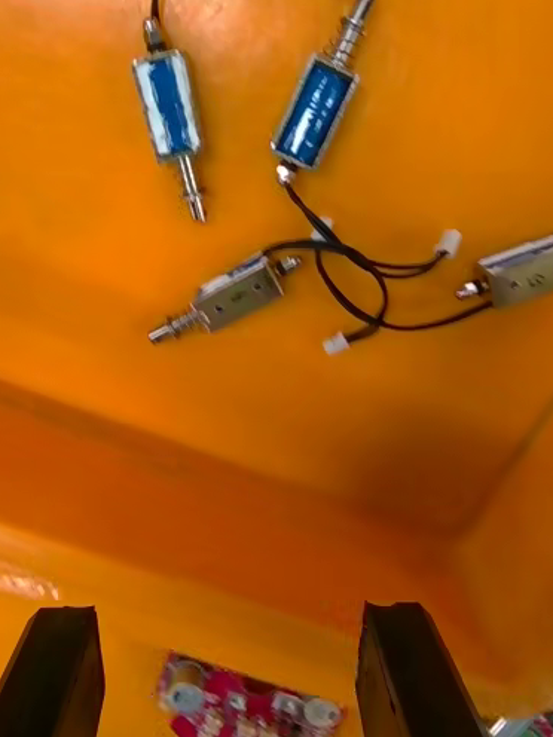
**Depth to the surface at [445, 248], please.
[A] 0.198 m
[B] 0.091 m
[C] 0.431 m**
[A]

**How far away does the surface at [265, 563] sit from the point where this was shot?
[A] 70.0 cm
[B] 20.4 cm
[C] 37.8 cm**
[B]

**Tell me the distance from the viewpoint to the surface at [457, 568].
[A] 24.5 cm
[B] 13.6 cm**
[A]

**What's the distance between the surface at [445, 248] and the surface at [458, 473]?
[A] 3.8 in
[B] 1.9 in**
[A]

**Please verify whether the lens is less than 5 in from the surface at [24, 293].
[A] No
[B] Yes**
[A]

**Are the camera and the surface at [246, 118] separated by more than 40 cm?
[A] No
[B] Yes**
[A]

